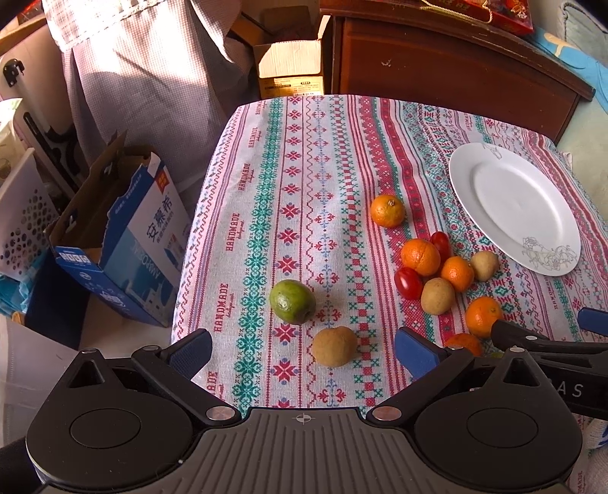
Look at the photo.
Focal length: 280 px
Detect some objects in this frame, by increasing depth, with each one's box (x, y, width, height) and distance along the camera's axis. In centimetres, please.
- brown round fruit: [311, 326, 47, 41]; 17.0 cm
- brown round fruit: [444, 333, 39, 23]; 17.0 cm
- green round fruit: [269, 279, 47, 46]; 18.5 cm
- brown round fruit: [421, 278, 34, 37]; 19.2 cm
- brown round fruit: [470, 250, 29, 32]; 20.7 cm
- red cherry tomato: [394, 267, 29, 33]; 20.7 cm
- red cherry tomato: [430, 231, 22, 33]; 22.6 cm
- white plate: [449, 143, 132, 133]; 26.8 cm
- blue cardboard box: [47, 133, 144, 194]; 37.1 cm
- brown cardboard box: [253, 16, 76, 83]; 43.7 cm

